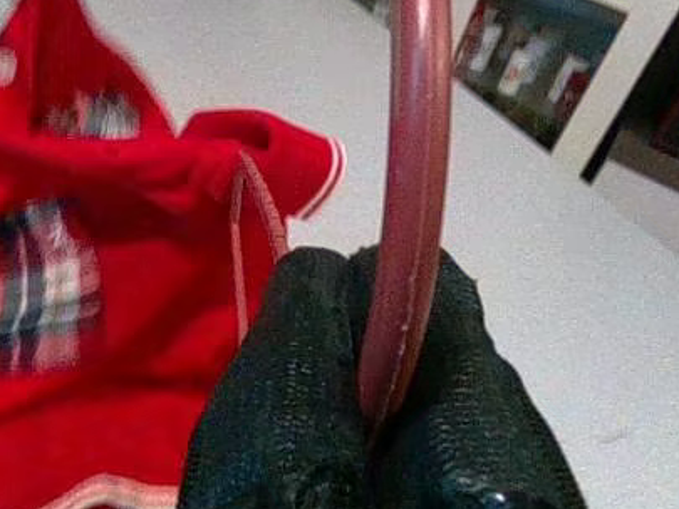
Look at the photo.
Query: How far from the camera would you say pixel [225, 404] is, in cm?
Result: It's roughly 6.4 centimeters from the lens.
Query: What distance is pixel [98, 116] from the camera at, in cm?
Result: Close to 40.8 centimeters.
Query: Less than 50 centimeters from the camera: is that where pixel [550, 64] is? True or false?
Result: false
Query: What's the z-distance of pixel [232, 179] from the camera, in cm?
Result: The camera is 30.8 centimeters from pixel [232, 179].
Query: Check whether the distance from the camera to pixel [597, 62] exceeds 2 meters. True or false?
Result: false
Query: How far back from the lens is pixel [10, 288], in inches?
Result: The camera is 13.8 inches from pixel [10, 288].
